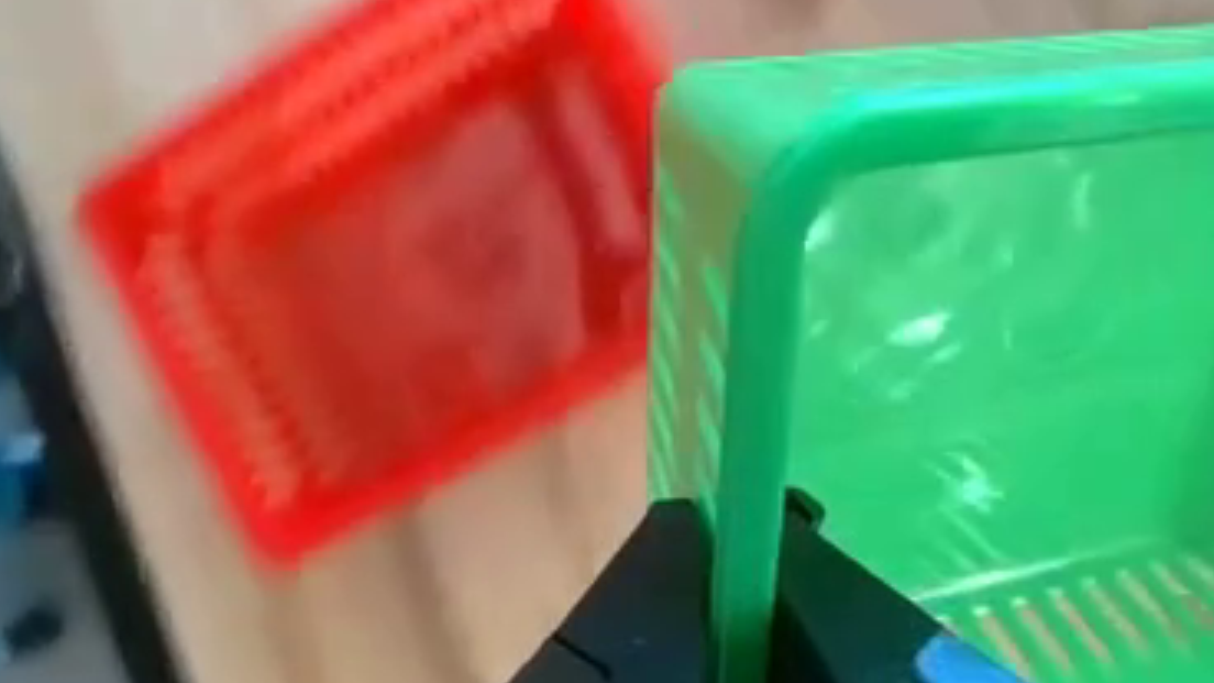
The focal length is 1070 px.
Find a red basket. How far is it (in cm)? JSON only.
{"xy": [371, 239], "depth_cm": 31.8}
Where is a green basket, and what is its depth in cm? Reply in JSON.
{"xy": [1162, 308], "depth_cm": 15.6}
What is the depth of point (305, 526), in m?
0.297
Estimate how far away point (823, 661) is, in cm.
7.1
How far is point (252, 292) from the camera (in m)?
0.319
